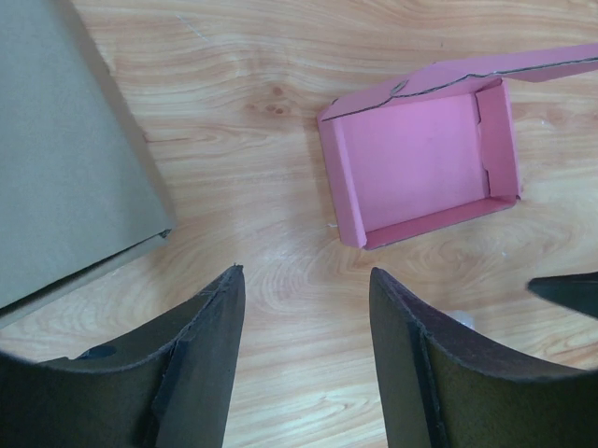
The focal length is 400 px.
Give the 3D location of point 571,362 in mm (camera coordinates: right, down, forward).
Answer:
(230, 117, 330)

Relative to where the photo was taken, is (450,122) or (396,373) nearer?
(396,373)

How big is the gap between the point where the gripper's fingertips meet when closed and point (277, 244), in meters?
0.090

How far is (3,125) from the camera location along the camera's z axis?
161 mm

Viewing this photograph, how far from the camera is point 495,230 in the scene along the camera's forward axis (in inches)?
11.58

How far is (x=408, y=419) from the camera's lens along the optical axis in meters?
0.089

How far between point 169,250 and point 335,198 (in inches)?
3.90

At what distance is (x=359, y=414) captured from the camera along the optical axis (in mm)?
262

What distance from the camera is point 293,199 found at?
0.786 feet

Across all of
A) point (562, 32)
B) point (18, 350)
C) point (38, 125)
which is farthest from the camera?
point (562, 32)

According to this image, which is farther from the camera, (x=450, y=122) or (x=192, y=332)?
(x=450, y=122)

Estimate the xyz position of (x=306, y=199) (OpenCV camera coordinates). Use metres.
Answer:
(0.004, -0.015, 0.242)

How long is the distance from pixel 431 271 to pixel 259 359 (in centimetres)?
13.0

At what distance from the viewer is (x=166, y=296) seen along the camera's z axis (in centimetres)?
21.8

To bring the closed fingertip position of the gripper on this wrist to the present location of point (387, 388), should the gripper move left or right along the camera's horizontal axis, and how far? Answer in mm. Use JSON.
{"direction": "right", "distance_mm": 22}

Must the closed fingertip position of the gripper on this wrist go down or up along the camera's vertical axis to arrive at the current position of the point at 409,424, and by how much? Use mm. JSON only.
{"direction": "down", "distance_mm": 26}

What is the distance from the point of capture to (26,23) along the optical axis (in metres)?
0.162

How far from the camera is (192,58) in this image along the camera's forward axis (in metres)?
0.216

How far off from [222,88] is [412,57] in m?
0.127

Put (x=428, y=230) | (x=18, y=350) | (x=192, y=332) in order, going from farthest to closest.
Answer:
(x=428, y=230) > (x=18, y=350) > (x=192, y=332)

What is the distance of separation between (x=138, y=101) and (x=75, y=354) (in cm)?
13.2

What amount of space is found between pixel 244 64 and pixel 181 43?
34 millimetres

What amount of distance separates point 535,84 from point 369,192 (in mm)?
167

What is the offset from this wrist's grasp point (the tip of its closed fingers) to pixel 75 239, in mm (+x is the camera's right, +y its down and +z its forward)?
(-97, -12, 23)

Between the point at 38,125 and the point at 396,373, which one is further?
the point at 38,125

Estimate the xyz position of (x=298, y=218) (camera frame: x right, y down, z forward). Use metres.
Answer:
(0.000, -0.003, 0.242)

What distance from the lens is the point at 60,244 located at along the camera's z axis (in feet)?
0.559
